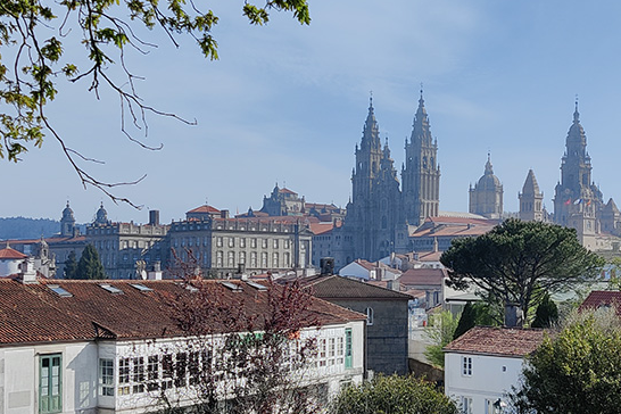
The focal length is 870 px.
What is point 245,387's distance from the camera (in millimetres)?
18004

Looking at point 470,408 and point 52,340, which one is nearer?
point 52,340

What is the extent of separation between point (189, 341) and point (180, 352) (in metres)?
1.63

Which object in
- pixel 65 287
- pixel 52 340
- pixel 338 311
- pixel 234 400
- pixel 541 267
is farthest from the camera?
pixel 541 267

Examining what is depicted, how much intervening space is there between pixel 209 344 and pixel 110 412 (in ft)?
15.6

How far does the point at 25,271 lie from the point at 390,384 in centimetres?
1146

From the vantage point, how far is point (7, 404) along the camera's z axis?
21507 millimetres

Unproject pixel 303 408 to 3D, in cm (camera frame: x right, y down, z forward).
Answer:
(-15, 412, 1784)

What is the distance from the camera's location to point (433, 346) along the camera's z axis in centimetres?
4994

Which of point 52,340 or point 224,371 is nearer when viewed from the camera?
point 224,371

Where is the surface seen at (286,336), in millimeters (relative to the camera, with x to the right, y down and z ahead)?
(-522, 2783, 18838)

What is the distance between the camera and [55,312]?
954 inches

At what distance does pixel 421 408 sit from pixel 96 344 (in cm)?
993

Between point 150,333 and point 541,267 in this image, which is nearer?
point 150,333

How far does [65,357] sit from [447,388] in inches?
670

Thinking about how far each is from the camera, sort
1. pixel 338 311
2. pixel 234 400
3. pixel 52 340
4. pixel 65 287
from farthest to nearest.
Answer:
pixel 338 311
pixel 65 287
pixel 52 340
pixel 234 400

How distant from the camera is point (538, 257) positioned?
4587 cm

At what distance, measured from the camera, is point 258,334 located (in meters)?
21.1

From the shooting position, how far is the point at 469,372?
112 ft

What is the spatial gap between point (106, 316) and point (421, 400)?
32.0 ft

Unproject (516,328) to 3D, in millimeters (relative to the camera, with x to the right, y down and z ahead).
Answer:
(8532, 5009, 35636)

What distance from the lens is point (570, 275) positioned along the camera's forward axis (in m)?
46.3

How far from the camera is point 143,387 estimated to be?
23939 millimetres
